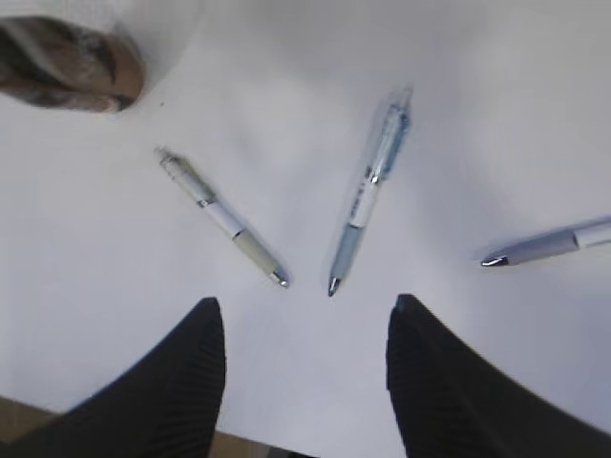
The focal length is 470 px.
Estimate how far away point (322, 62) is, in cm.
32.6
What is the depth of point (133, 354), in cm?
41.7
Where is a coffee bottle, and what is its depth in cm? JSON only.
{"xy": [67, 66], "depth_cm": 30.0}
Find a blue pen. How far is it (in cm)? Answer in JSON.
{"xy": [368, 191], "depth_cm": 32.0}
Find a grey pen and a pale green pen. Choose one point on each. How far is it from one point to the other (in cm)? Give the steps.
Grey pen: pixel (549, 244), depth ≈ 28.9 cm
Pale green pen: pixel (221, 217), depth ≈ 35.6 cm
Gap in the image plane ≈ 21.4 cm
Depth gap = 35.6 - 28.9 = 6.7 cm
Straight-line distance = √(gap in the image plane² + depth gap²) = √(21.4² + 6.7²) = 22.4 cm
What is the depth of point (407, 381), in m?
0.102
